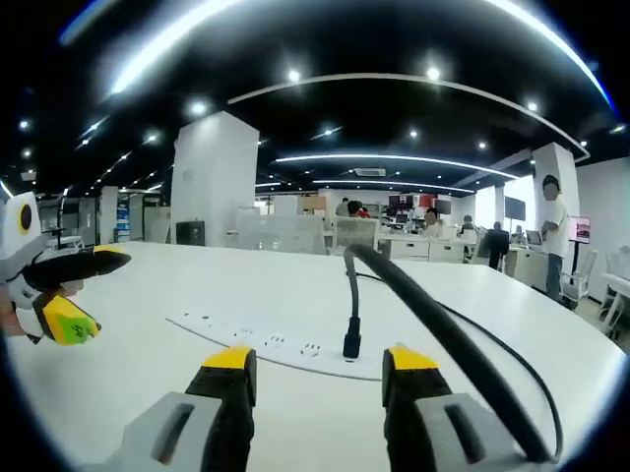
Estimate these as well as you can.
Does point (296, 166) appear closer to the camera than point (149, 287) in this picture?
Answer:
no
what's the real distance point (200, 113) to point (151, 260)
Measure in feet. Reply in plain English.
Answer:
Roughly 10.0 feet in a straight line.
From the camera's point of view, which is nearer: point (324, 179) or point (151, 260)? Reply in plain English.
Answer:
Point (151, 260) is nearer the lens.
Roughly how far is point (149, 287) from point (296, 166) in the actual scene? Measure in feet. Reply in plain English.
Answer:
About 17.3 feet.
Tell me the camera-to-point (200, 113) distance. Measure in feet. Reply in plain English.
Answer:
Looks like 7.7 feet.
